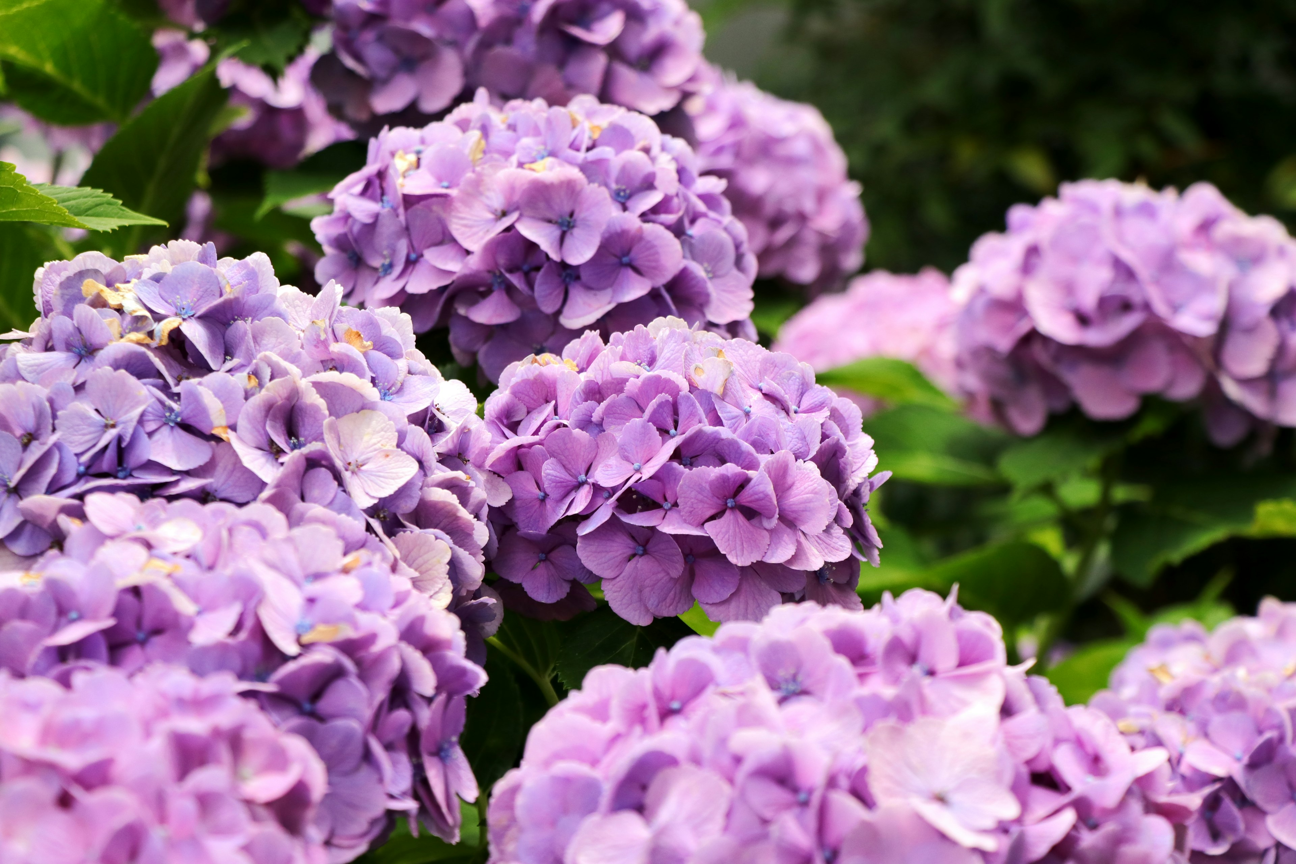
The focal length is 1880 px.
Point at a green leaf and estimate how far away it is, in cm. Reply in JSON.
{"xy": [160, 153], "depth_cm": 77.8}
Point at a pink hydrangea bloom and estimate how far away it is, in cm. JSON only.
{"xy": [782, 182], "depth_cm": 85.5}
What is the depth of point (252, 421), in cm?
55.2
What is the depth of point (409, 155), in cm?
66.6
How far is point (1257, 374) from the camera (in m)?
0.838
